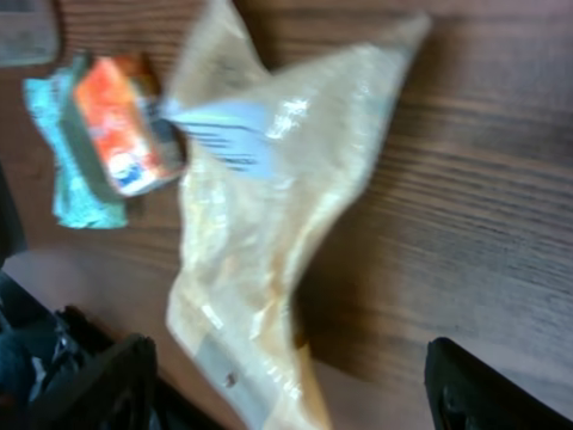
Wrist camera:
What planar nudge makes the fingers point straight at the orange packet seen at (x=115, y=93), in meters? Number only. Use signs: + is right and down. Answer: (-0.104, -0.042)
What planar nudge makes the fingers point straight at the white printed label seen at (x=226, y=124), in meters? Number only. Count right and down as positive. Answer: (-0.031, -0.037)
If the hand keeps moving straight where it points, how far until the fingertips are level with the white printed label seen at (x=226, y=124), in meters? Number only. Answer: 0.092
